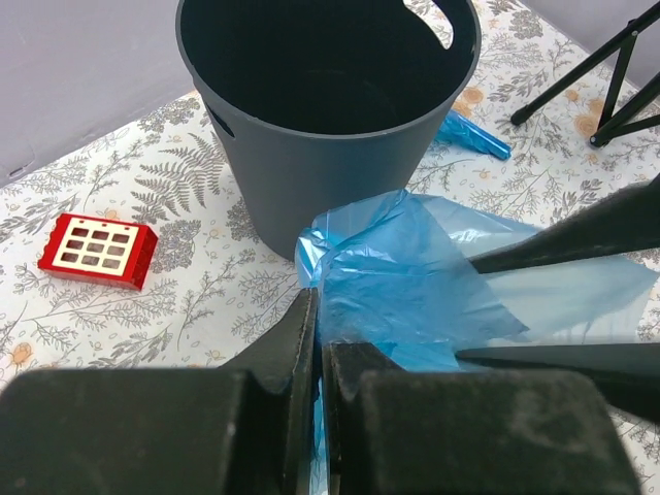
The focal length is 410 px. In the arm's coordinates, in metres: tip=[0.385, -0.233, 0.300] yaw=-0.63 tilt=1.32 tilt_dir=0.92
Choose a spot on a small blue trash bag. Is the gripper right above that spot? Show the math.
Small blue trash bag: pixel (393, 273)
Where the gripper would land: (305, 388)
Error right in the picture ≈ 0.027 m
Error up in the picture ≈ 0.007 m
Picture right, in the arm's axes = (cos(yaw), sin(yaw)) = (cos(-0.63), sin(-0.63)) = (0.808, -0.589)
Picture up, in the arm's axes = (-sin(yaw), cos(yaw)) = (0.589, 0.808)
Move = error right × picture right + error up × picture up = 0.027 × (0.808, -0.589) + 0.007 × (0.589, 0.808) = (0.026, -0.010) m
New position = tip + move = (0.385, -0.233) + (0.026, -0.010) = (0.411, -0.243) m
Length of the move = √(0.026² + (-0.010)²) = 0.028 m
Lined up (within 0.02 m)? 0.028 ≥ 0.02, so no
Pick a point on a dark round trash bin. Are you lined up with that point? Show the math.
Dark round trash bin: pixel (328, 97)
Where the gripper would land: (305, 388)
Error right in the picture ≈ 0.017 m
Error up in the picture ≈ 0.279 m
Picture right, in the arm's axes = (cos(yaw), sin(yaw)) = (cos(-0.63), sin(-0.63)) = (0.808, -0.589)
Picture up, in the arm's axes = (-sin(yaw), cos(yaw)) = (0.589, 0.808)
Move = error right × picture right + error up × picture up = 0.017 × (0.808, -0.589) + 0.279 × (0.589, 0.808) = (0.178, 0.215) m
New position = tip + move = (0.385, -0.233) + (0.178, 0.215) = (0.563, -0.018) m
Length of the move = √(0.178² + 0.215²) = 0.279 m
Lined up (within 0.02 m)? 0.279 ≥ 0.02, so no
